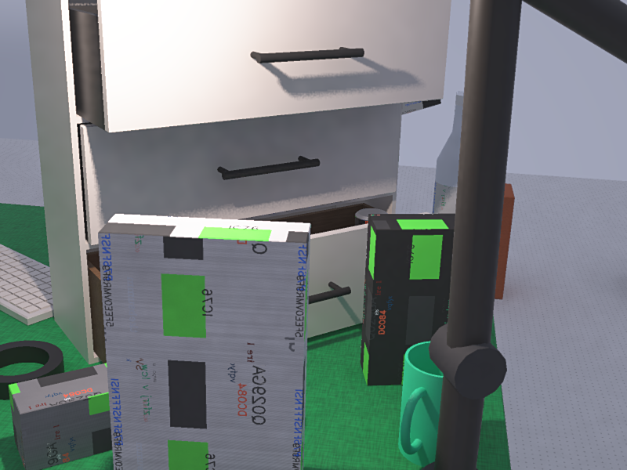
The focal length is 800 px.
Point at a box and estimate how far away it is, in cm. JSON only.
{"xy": [205, 341], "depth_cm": 76.0}
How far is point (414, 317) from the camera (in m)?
1.000
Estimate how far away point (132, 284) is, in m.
0.745
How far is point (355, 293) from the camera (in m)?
1.152
